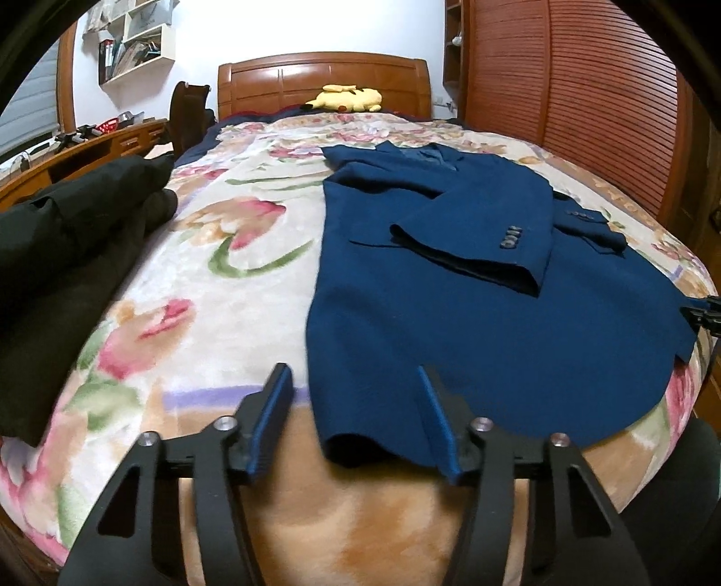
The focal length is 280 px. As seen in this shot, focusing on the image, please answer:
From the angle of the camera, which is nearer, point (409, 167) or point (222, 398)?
point (222, 398)

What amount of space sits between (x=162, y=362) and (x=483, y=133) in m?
1.179

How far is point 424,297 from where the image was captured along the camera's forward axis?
0.536 feet

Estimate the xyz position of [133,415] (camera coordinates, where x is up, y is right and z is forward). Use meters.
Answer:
(-0.056, -0.111, 0.099)

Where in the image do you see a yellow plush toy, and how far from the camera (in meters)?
(347,99), 1.196 meters

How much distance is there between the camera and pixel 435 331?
0.141 meters

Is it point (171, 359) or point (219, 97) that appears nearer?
point (171, 359)

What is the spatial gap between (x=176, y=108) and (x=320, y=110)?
0.745m

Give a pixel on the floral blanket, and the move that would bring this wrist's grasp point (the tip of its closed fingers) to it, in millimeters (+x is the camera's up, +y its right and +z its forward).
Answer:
[216,271], offset (61, -107, 70)

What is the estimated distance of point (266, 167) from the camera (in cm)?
45.0

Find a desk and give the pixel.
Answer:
[90,144]

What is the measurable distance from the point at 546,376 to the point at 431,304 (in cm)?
7.9

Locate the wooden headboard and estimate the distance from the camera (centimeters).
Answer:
[325, 77], 123.8 centimeters

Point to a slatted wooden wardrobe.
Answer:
(586,104)

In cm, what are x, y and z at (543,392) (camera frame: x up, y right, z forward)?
(-4.3, 9.3, 10.9)

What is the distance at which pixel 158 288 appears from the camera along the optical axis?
0.599 feet

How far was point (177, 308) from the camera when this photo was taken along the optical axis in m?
0.165

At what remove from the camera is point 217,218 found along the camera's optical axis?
0.930ft

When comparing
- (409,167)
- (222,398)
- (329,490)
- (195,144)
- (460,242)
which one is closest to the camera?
(329,490)

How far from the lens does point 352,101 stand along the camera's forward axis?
1.200 meters

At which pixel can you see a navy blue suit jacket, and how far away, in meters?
(473, 325), 0.146 meters

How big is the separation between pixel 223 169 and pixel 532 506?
631 millimetres

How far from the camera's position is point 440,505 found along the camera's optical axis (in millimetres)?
80
